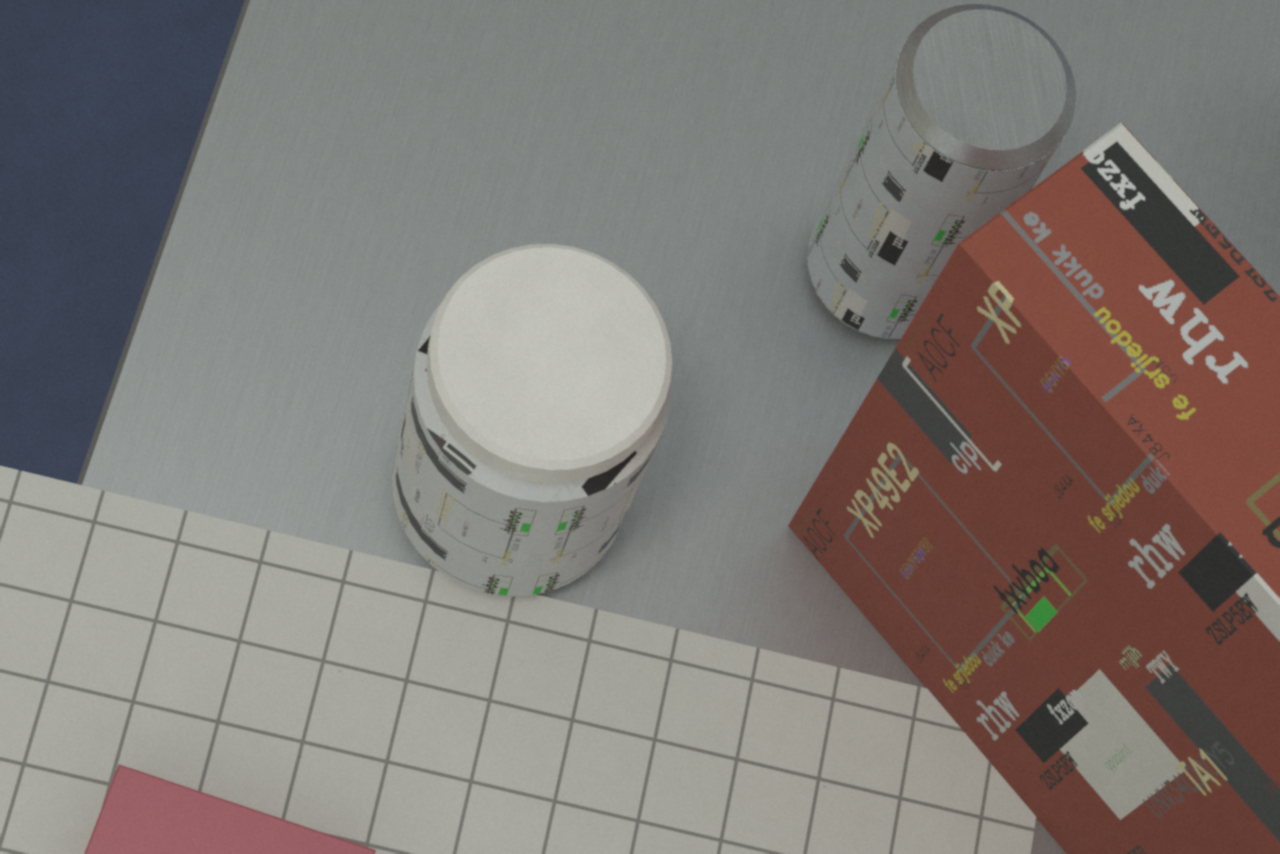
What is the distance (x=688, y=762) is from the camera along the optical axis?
884 millimetres

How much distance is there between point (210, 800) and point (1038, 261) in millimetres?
288

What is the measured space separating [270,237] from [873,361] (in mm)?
197

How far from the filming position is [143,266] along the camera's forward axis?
1810 millimetres

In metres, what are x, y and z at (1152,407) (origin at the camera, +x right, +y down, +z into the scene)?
(0.124, -0.005, 0.709)

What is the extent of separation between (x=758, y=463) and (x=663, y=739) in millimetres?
97

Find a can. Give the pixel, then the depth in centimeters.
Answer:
(938, 160), 82.9 centimeters

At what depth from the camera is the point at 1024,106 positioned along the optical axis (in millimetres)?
829

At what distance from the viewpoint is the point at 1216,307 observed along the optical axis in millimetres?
721

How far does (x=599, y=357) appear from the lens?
0.803 meters

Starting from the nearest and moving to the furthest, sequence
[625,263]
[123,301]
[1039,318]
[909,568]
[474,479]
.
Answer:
[1039,318] < [474,479] < [909,568] < [625,263] < [123,301]

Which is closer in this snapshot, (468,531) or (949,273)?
(949,273)

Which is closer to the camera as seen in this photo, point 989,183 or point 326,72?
point 989,183

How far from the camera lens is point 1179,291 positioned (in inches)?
28.38

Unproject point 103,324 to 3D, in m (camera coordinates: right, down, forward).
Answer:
(-0.330, -0.063, 1.793)

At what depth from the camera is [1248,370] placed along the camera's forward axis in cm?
71.6

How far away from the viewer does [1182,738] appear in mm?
780

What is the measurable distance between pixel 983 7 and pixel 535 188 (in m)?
0.175
